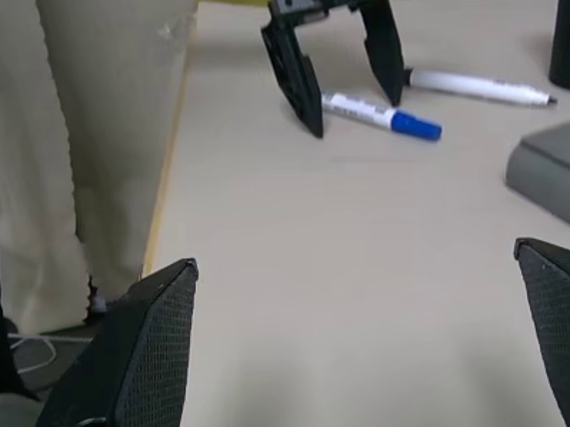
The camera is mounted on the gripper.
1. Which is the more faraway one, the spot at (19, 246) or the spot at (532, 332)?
The spot at (19, 246).
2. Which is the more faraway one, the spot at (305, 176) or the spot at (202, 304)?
The spot at (305, 176).
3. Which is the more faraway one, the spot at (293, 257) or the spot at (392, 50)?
The spot at (392, 50).
